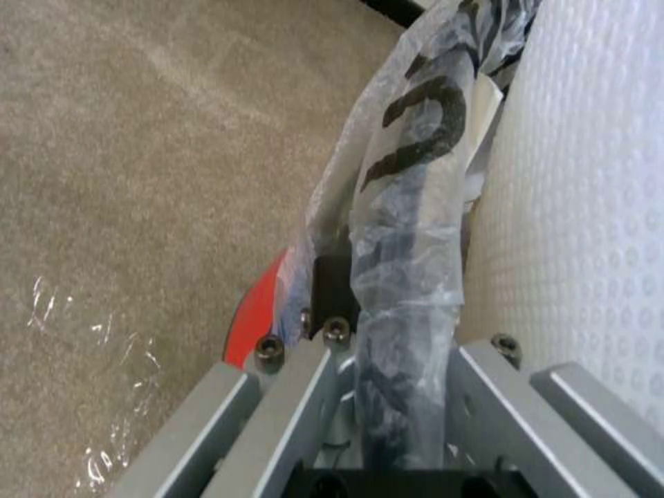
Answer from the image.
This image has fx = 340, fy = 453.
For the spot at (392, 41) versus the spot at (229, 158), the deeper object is the spot at (392, 41).
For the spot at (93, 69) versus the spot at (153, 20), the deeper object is the spot at (153, 20).
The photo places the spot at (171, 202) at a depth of 44.9 cm.
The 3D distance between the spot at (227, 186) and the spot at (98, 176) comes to 15.9 cm.
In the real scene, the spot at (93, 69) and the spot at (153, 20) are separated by 12.6 cm, point to point.
